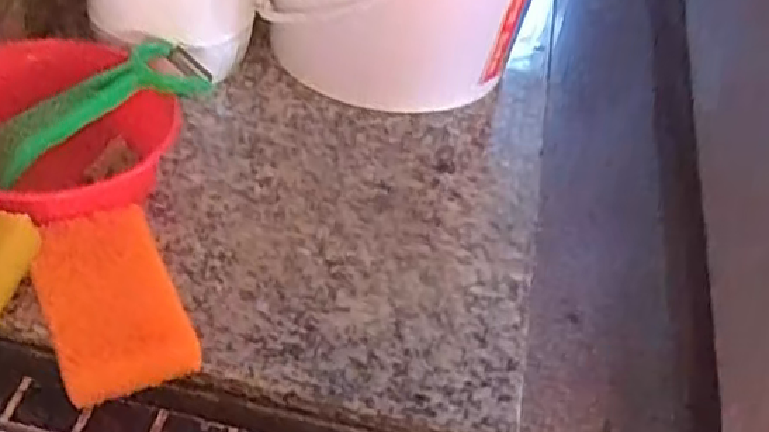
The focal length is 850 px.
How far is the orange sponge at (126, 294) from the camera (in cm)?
49.6
